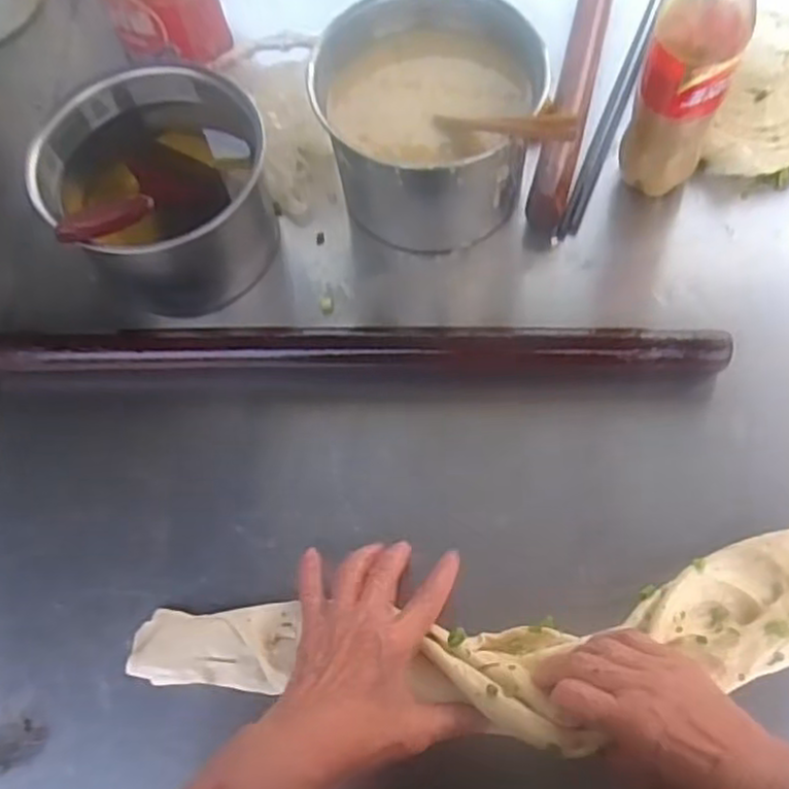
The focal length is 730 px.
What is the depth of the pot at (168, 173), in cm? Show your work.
Edge pixels: (26, 193), (269, 193)
Actual span ≈ 19.2 cm
Apparent span = 269 − 26 = 243 px
Distance from the camera = focal length × actual span / apparent span = 730 × 19.2 / 243 = 57.7 cm
